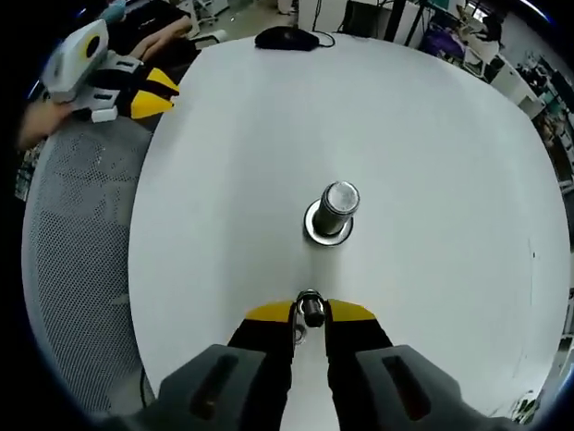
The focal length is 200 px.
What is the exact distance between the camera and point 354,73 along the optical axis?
7.89 inches

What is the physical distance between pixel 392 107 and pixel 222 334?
28.9cm

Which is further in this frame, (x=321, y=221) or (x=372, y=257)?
(x=372, y=257)

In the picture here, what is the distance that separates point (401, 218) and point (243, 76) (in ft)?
0.836

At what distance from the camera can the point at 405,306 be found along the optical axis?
12.6 centimetres

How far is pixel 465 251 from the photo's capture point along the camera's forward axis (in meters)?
0.131

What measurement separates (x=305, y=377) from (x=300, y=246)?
111 millimetres

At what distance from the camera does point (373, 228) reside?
145 millimetres

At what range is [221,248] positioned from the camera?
0.149 metres

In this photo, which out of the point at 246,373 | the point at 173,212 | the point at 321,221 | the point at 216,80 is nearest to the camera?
the point at 246,373

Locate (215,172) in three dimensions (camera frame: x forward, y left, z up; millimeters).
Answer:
(168, 66, 39)

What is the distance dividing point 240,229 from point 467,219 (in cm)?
22.5

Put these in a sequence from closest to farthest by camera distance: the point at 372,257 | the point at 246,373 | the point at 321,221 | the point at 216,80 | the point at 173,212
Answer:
1. the point at 246,373
2. the point at 321,221
3. the point at 372,257
4. the point at 173,212
5. the point at 216,80

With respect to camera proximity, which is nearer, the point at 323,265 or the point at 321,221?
the point at 321,221

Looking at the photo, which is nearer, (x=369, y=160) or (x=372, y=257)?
(x=372, y=257)

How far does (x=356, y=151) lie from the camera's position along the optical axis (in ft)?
0.541

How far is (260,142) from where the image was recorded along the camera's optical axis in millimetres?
173

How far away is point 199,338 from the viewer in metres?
0.129

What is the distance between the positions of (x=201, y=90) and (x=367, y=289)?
301 mm

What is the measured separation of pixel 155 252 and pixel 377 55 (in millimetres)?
413

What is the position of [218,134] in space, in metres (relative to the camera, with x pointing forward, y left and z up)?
(0.180, 0.072, 0.083)

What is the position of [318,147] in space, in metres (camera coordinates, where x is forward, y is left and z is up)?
(0.168, -0.028, 0.062)

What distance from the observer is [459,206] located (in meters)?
0.143
